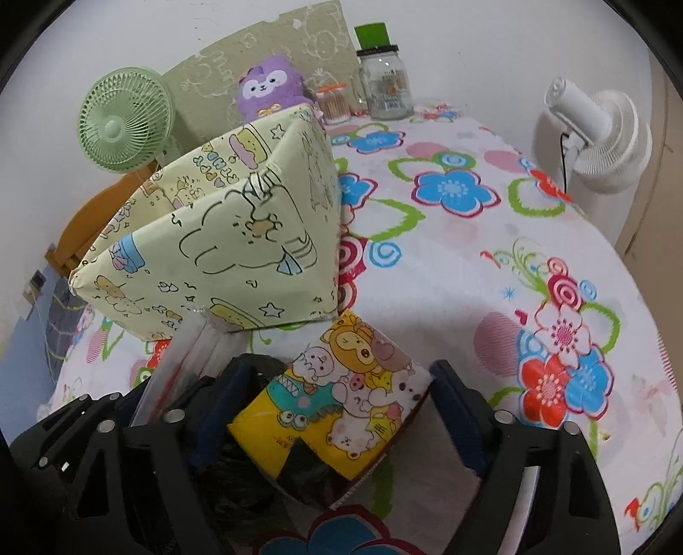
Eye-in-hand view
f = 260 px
Q: distance between the desk at pixel (x=470, y=256) and the cartoon tissue pack at pixel (x=337, y=406) in cm? Roughly is fine. Leave out the unit.
Answer:
13
Please tell me whether the cartoon tissue pack at pixel (x=337, y=406) or the yellow box at pixel (x=214, y=256) is farther from the camera.
Answer:
yellow box
What's the z-distance of the spot at pixel (x=445, y=387) from the camera in cm? Roughly is fine. Leave out the unit.
Answer:
9
Verify: the desk at pixel (x=470, y=256) has smaller depth from the camera than the spot at pixel (x=177, y=244). (yes/no)
Answer:
No
Give me the range from the camera to the spot at pixel (x=268, y=419). (Unit: cm) Roughly is fine. Leave out the unit.
Answer:
8
Is the spot at pixel (x=372, y=158) more than 20 cm from where the picture was taken? (yes/no)
Answer:
Yes
Which has the lower depth value, the spot at pixel (x=436, y=399) or the spot at pixel (x=480, y=160)?
Answer:
spot at pixel (x=436, y=399)
What's the range from the camera to the spot at pixel (x=415, y=195) in cm? Roughly is fine. Leave out the unit.
Answer:
22
